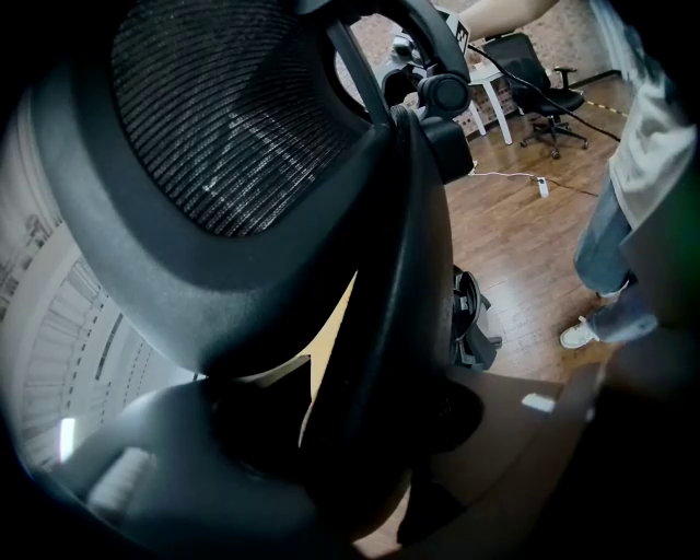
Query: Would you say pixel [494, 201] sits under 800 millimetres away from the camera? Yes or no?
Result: No.
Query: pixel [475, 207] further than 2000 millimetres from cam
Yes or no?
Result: No.
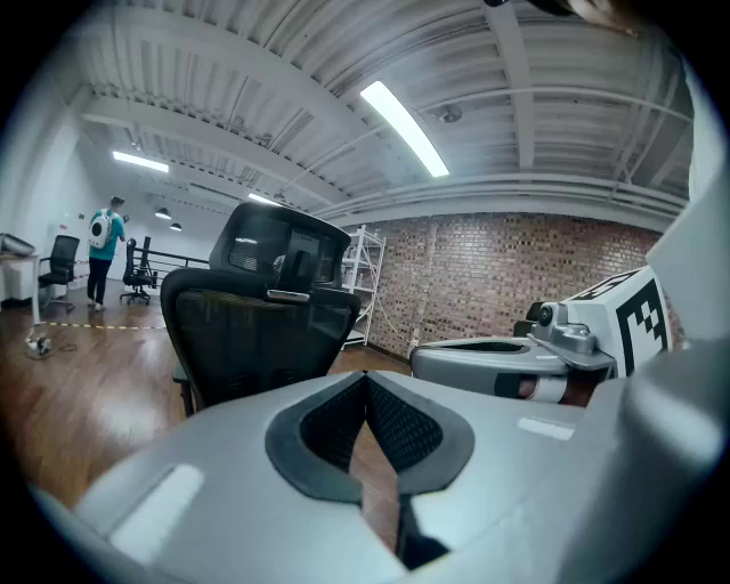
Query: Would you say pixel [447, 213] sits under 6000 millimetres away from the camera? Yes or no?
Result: Yes.
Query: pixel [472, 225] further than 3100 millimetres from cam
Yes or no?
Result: No.
